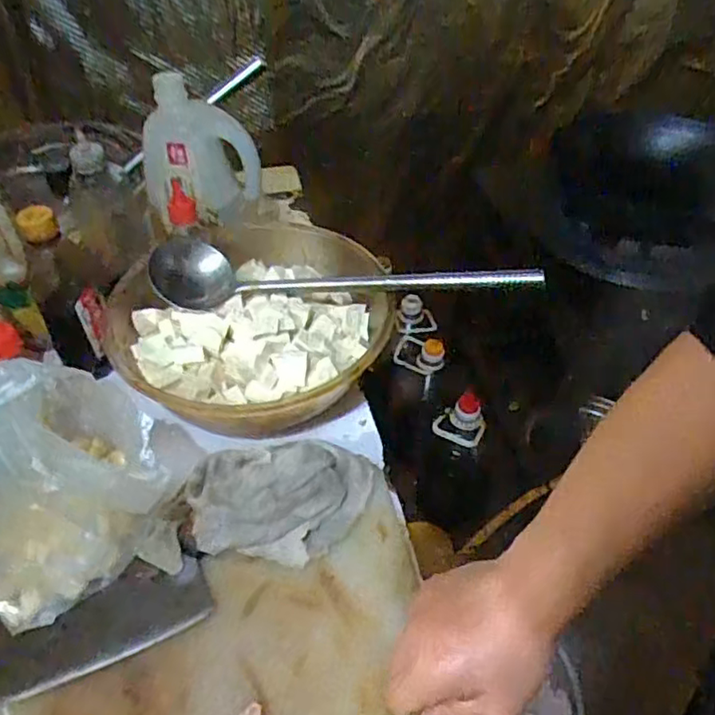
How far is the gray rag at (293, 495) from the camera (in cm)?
56.9
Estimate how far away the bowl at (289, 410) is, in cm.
69.8
